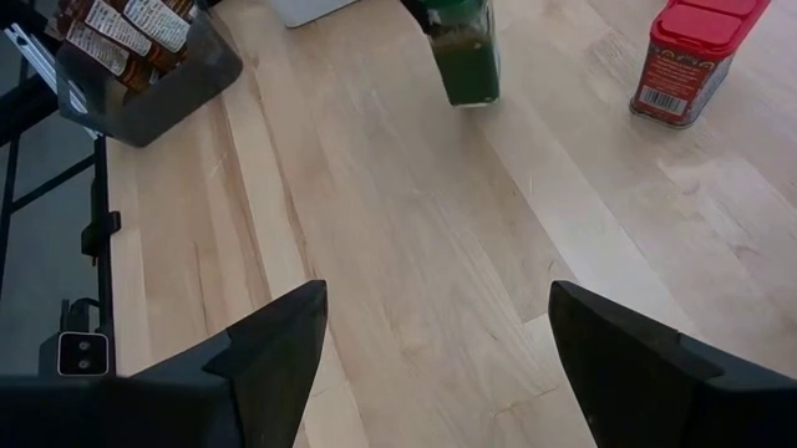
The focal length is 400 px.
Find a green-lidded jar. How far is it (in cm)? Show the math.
Pixel: (461, 32)
Endpoints: (435, 55), (494, 46)
Size in pixels = sqrt((494 - 435)**2 + (55 - 46)**2) = 60 px
Physical size ~ 4.1 cm
Depth = focal length * physical size / size in pixels = 400 * 4.1 / 60 = 27.3 cm
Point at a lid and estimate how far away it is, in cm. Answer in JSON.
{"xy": [704, 26], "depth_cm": 23.5}
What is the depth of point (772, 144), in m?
0.274
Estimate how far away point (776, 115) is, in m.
0.280
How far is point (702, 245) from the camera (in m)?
0.267
